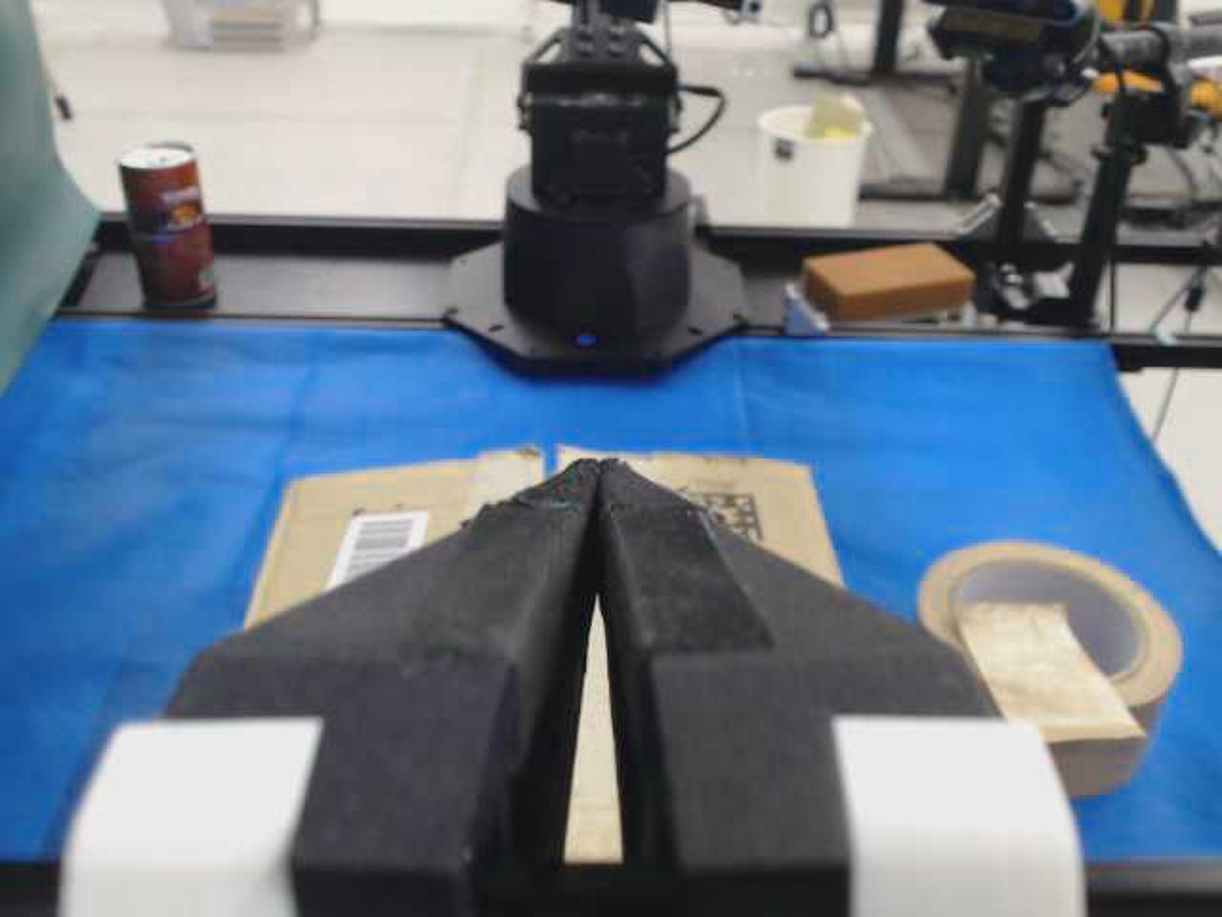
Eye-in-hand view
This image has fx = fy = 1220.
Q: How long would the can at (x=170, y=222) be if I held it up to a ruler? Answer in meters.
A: Looks like 0.112 meters.
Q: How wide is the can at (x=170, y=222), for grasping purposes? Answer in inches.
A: Looks like 2.0 inches.
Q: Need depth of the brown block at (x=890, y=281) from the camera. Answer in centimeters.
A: It's about 80.3 centimeters away.
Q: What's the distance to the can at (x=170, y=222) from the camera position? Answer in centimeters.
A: The can at (x=170, y=222) sits about 81.6 centimeters away.
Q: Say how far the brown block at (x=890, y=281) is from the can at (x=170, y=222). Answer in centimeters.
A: About 48.3 centimeters, straight-line.
